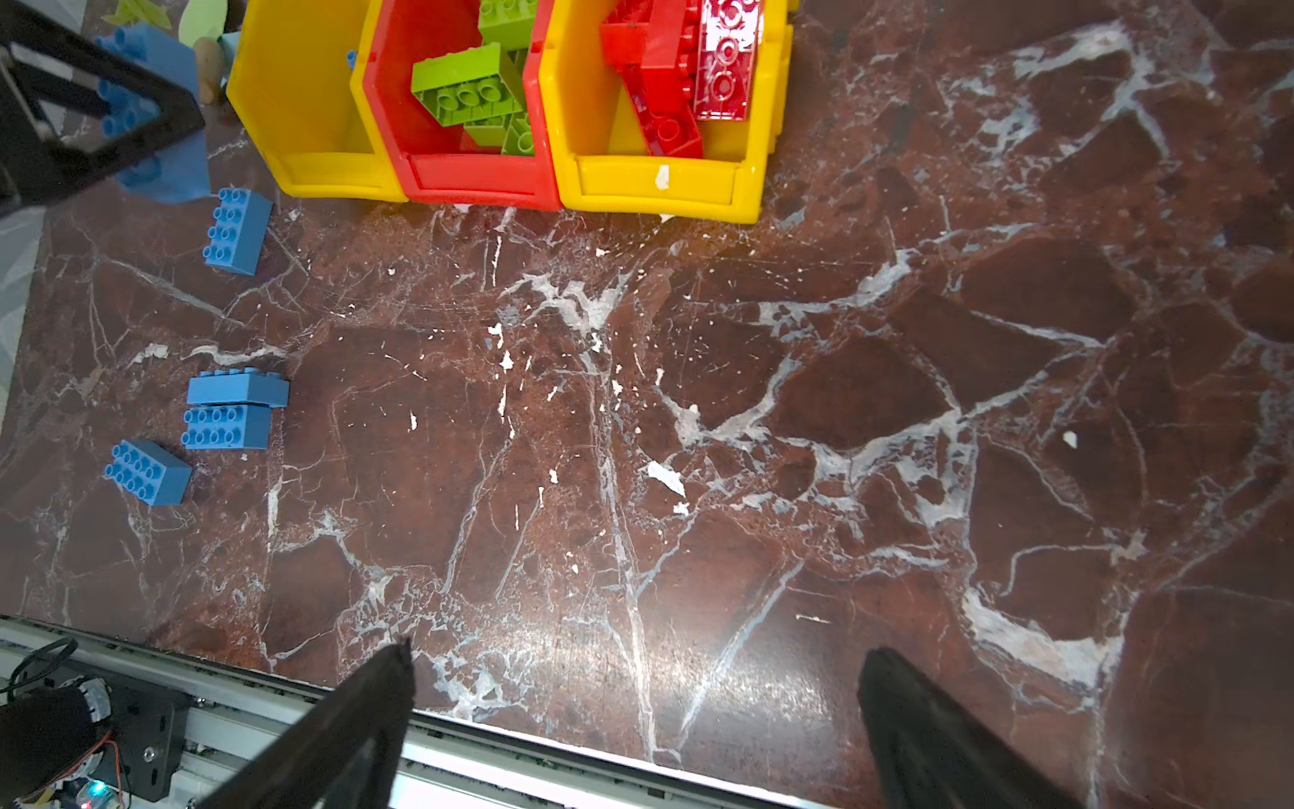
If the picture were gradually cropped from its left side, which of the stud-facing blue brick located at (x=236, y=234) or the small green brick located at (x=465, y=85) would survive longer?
the small green brick
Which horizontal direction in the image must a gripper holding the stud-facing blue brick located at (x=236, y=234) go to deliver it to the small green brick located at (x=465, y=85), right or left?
right
